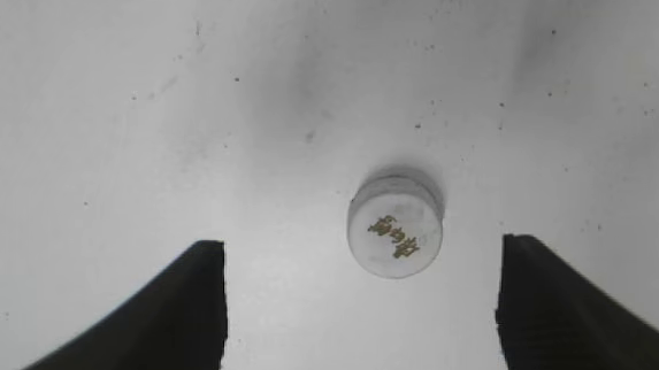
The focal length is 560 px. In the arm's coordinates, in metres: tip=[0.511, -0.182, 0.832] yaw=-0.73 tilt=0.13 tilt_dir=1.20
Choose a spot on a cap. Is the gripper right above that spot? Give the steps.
Cap: at (395, 226)
Spot straight below the gripper: (369, 208)
Offset right in the picture ~ 0.007 m
Offset up in the picture ~ -0.005 m
Picture right, in the arm's axes = (cos(yaw), sin(yaw)) = (cos(-0.73), sin(-0.73)) = (0.745, -0.667)
Picture up, in the arm's axes = (-sin(yaw), cos(yaw)) = (0.667, 0.745)
Move = offset right * picture right + offset up * picture up = 0.007 * (0.745, -0.667) + (-0.005) * (0.667, 0.745) = (0.002, -0.008) m
Goal = tip + move = (0.511, -0.182) + (0.002, -0.008) = (0.513, -0.190) m
Distance to move = sqrt(0.002**2 + (-0.008)**2) = 0.008 m
Lined up (within 0.02 m)? 0.008 < 0.02, so yes
